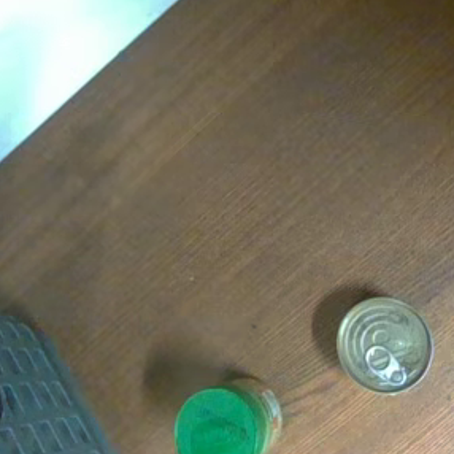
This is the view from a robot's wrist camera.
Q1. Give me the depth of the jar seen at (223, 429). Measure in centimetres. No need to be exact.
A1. 38 cm

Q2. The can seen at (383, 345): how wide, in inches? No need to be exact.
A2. 3 in

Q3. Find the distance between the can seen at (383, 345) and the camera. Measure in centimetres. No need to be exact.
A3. 42 cm

